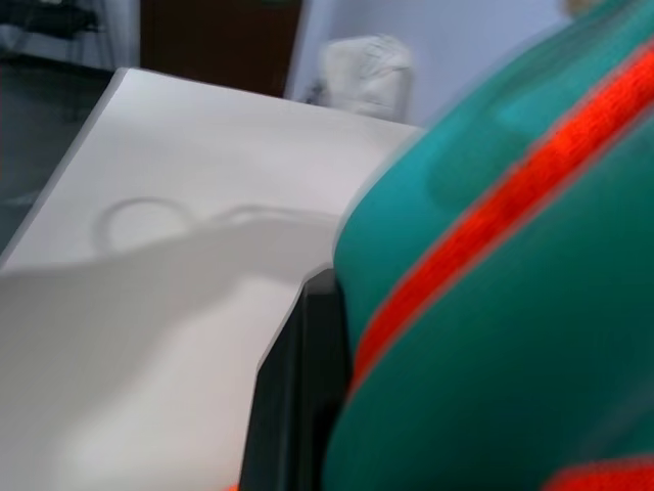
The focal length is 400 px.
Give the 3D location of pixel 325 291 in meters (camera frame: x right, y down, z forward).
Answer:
(0.001, 0.009, 0.077)

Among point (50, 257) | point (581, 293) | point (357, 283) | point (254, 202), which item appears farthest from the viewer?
point (254, 202)

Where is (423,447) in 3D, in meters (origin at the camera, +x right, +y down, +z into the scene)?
(0.014, 0.027, 0.053)

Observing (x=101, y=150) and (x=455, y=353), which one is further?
(x=101, y=150)

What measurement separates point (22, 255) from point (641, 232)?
33.6 centimetres

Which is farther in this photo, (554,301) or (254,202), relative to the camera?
(254,202)

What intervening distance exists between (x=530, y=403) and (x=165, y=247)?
310 mm

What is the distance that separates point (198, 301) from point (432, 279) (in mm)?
251

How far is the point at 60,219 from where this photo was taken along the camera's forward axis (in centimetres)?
31.4

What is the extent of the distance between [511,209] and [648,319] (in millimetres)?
19

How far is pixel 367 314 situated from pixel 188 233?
29.9 centimetres

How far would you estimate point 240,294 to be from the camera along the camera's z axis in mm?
298

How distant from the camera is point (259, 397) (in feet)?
0.237

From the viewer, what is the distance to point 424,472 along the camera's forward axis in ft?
0.178

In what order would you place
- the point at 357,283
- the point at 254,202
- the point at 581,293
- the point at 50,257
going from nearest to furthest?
the point at 581,293 → the point at 357,283 → the point at 50,257 → the point at 254,202

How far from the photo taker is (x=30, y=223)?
0.988 feet

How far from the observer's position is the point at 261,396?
72mm

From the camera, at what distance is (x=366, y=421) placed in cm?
5.8

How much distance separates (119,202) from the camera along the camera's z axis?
0.350m

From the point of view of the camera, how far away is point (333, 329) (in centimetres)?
6.9

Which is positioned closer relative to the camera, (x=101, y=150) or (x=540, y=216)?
(x=540, y=216)

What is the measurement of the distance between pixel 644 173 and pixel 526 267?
0.015 metres

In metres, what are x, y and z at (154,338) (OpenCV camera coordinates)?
(-0.104, 0.058, 0.251)
